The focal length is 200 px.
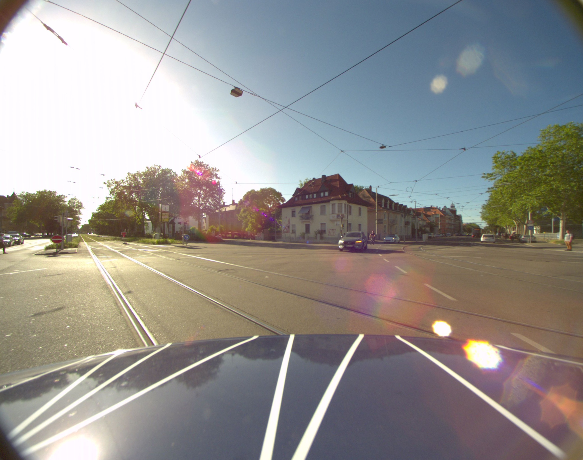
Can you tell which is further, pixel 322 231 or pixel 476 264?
pixel 322 231

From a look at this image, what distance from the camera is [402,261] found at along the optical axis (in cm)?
1205

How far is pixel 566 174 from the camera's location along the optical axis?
26.4 meters

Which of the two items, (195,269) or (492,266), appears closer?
(195,269)

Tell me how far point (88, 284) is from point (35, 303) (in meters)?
1.78

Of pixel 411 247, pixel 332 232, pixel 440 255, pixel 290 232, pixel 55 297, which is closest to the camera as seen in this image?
pixel 55 297

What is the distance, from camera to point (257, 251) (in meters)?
17.3

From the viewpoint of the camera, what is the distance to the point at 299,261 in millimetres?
11395

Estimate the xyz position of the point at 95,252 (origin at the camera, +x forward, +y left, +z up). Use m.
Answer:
(17.05, 16.42, -1.70)

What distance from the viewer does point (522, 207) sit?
33034 millimetres

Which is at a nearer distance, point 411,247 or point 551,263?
point 551,263

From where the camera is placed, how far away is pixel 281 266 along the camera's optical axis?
996 cm

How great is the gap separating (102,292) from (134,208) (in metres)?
79.1

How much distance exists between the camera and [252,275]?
7946mm

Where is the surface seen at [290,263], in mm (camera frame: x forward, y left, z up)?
(10794, 85, -1636)

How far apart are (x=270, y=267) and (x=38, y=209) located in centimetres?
12007

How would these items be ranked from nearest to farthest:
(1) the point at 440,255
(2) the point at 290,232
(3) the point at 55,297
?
(3) the point at 55,297 < (1) the point at 440,255 < (2) the point at 290,232

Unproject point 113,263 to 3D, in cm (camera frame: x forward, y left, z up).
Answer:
(1100, 966, -168)

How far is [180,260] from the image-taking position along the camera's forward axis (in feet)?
40.4

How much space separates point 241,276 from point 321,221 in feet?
103

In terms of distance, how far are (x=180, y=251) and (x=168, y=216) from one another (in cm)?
1326

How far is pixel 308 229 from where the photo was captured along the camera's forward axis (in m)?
40.7

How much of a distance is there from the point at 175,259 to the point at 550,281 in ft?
55.4
